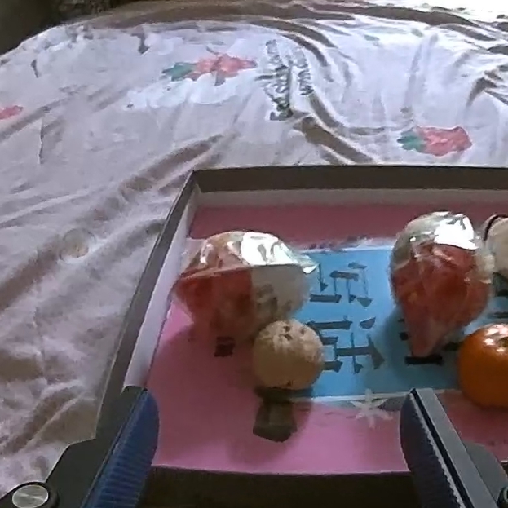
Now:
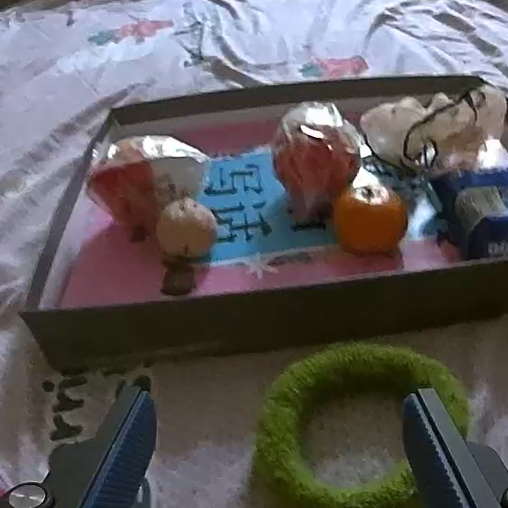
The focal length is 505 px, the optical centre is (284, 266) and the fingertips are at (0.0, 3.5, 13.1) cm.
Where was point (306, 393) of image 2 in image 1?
out of view
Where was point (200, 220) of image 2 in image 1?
[308, 352]
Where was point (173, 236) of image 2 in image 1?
[274, 368]
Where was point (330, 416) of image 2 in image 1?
out of view
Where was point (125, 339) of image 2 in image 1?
[212, 491]
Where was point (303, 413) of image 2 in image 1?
out of view
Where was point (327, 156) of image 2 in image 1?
[461, 287]
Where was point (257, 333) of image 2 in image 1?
out of view
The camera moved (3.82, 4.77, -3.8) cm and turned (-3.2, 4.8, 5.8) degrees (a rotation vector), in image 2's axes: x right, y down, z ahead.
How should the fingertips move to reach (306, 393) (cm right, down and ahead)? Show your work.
In image 1: out of view, so can't triangulate
Estimated depth ≈ 17.8 cm
Right of the camera = (x - centre x) * depth / focal length = (306 - 284) * 17.8 / 505 = 0.8 cm
Down from the camera = (y - centre y) * depth / focal length = (393 - 266) * 17.8 / 505 = 4.5 cm
Offset = (right, down, depth) - fingertips = (0.8, 4.5, 17.8) - (0.0, 3.5, 13.1) = (0.8, 1.0, 4.7) cm
Between the fingers? no
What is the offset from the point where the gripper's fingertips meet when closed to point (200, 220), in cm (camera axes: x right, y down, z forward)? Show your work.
In image 1: (308, 352)
Lens distortion: small
Without the rotation = (308, 352) rotated by (3.2, -4.8, -5.8) degrees = (273, 322)
Parallax in y = 322 - 220 = 102 px
Pixels from centre = 322 - 266 = 56 px
Depth = (focal length * move down - pixels from centre * move ahead) / parallax = (505 * 4.77 - 56 * (-3.8)) / 102 = (2408.85 - (-212.8)) / 102 = 2621.65 / 102 = 25.7 cm
Right of the camera = (x - centre x) * depth / focal length = (200 - 284) * 25.7 / 505 = -4.3 cm
Down from the camera = (y - centre y) * depth / focal length = (220 - 266) * 25.7 / 505 = -2.3 cm
Offset = (right, down, depth) - fingertips = (-4.3, -2.3, 25.7) - (0.0, 3.5, 13.1) = (-4.3, -5.8, 12.6) cm
Between the fingers? no
